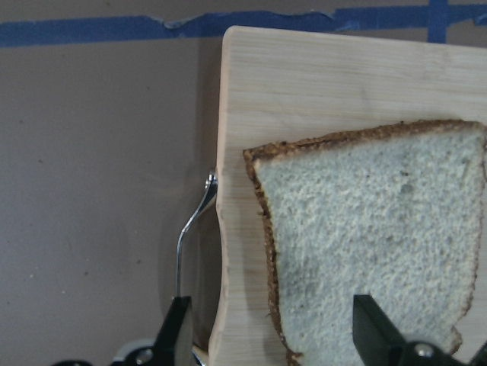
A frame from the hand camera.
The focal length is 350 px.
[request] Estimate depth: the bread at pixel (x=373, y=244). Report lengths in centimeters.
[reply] 16.2 cm
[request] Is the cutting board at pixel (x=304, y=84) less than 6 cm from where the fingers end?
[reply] No
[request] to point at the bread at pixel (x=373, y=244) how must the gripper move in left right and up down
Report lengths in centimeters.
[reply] Right 4.7 cm / up 3.0 cm
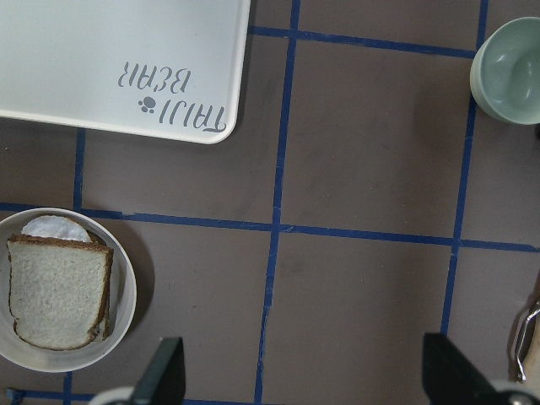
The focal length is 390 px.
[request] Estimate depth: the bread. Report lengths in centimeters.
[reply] 45.5 cm
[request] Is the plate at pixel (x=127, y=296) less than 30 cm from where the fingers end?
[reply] No
